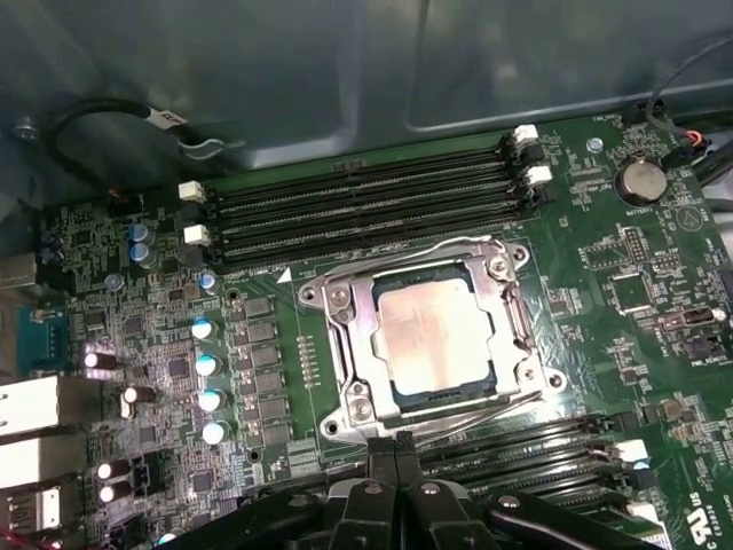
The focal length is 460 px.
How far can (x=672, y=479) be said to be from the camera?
0.590 feet

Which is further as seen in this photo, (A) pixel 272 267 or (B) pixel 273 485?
(A) pixel 272 267

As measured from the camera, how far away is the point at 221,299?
19.4cm

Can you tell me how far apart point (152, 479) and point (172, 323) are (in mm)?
61

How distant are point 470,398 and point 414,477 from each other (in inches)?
2.66

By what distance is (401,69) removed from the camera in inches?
6.60

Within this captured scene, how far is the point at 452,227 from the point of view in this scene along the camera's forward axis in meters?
0.202

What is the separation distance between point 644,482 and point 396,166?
0.520 ft

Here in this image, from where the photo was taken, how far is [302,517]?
100 mm

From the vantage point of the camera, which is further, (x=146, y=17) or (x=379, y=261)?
(x=379, y=261)

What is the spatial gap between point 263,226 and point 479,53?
0.363 ft

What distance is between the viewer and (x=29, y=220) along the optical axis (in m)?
0.192

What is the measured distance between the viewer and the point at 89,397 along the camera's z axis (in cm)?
17.8

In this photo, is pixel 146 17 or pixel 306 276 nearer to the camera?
pixel 146 17

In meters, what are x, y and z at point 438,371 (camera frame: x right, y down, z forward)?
(0.029, 0.037, 0.181)

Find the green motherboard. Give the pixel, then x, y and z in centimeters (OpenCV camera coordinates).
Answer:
[596,264], at (10.4, -0.7, 20.2)

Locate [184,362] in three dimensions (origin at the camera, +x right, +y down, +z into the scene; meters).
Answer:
(-0.074, 0.034, 0.187)

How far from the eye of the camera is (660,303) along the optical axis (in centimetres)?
19.8
